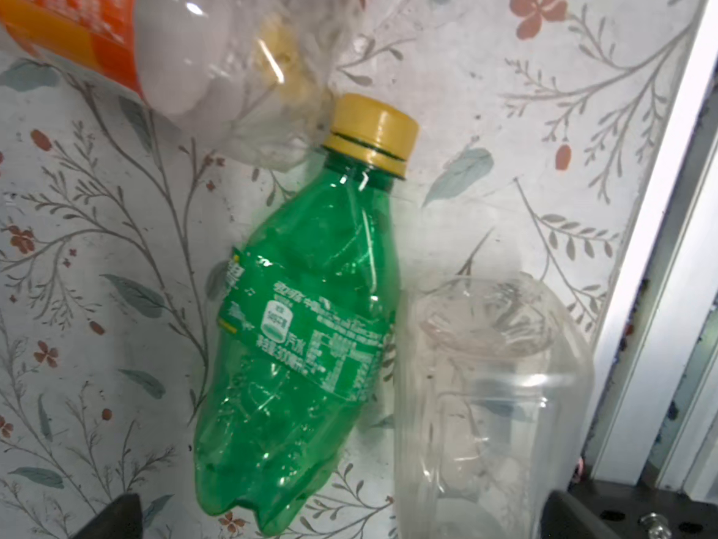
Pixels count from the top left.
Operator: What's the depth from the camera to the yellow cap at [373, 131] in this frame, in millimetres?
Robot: 130 mm.
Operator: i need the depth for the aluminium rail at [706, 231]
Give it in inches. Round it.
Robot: 6 in.
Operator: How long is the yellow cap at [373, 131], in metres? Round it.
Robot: 0.03 m.
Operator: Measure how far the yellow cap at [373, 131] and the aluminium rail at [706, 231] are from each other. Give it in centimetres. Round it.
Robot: 13 cm.
